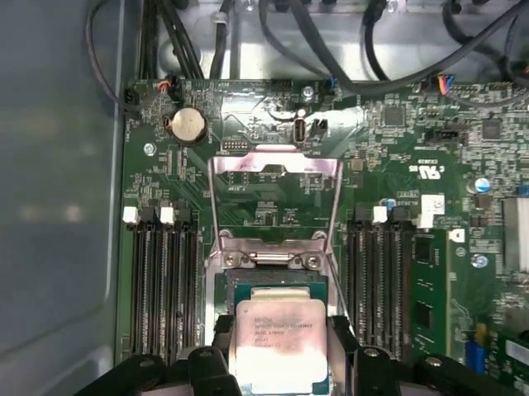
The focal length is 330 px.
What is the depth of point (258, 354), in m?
0.155
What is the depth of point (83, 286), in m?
0.162
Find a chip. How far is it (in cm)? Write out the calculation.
Location: (393, 113)
Edges: (383, 116), (404, 116)
Span in pixels = 404 − 383 = 21 px
True span ≈ 1.2 cm
Distance from the camera = focal length × true span / span in pixels = 330 × 1.2 / 21 = 18.9 cm
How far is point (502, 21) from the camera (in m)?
0.177
